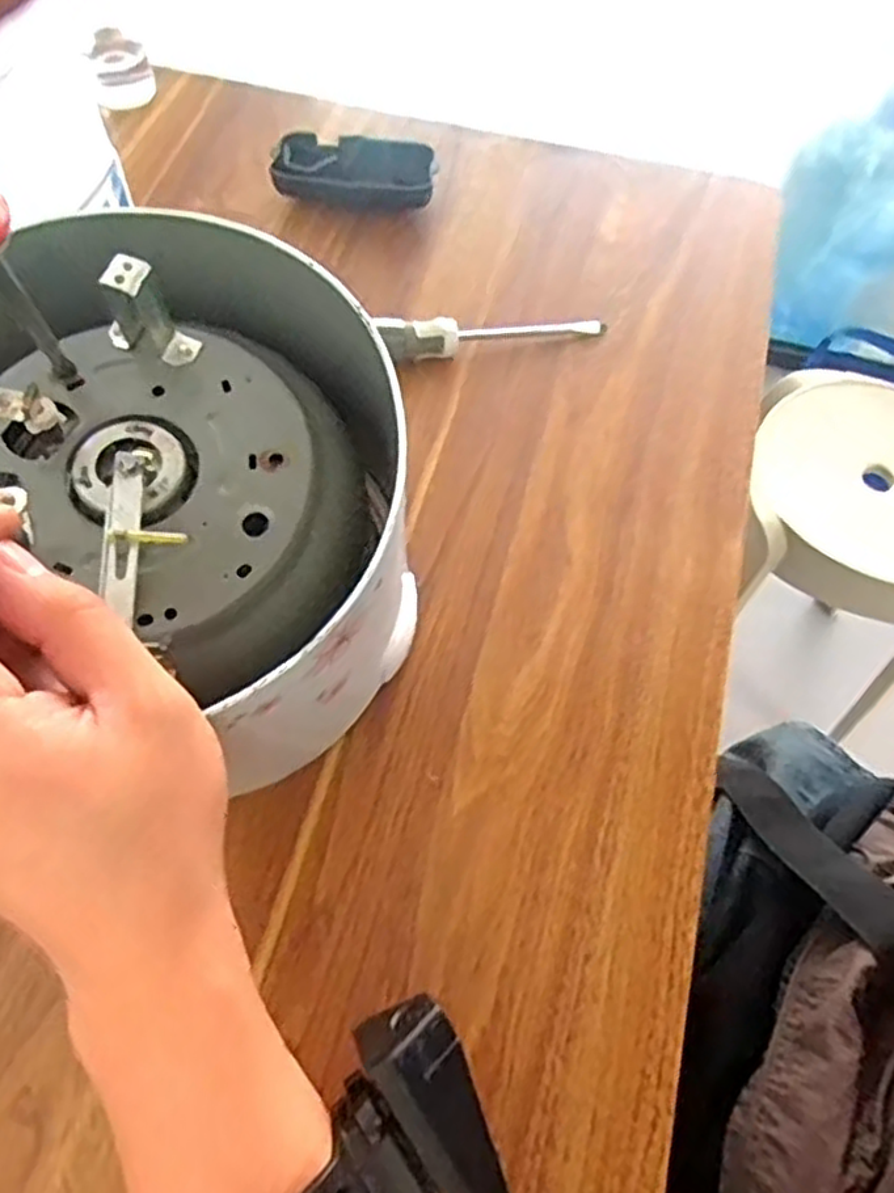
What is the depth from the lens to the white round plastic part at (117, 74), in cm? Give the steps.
Opposite edges: (117, 27), (117, 112)
Actual span across the view ~ 6.7 cm
Span in the image = 112 - 27 = 85 px
Focal length ~ 830 px
Distance = focal length * actual span / span in the image = 830 * 6.7 / 85 = 65.4 cm
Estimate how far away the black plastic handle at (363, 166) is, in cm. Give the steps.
Opposite edges: (270, 163), (433, 181)
Actual span across the view ~ 11.7 cm
Span in the image = sqrt((433 - 270)**2 + (181 - 163)**2) = 164 px
Distance = focal length * actual span / span in the image = 830 * 11.7 / 164 = 59.2 cm
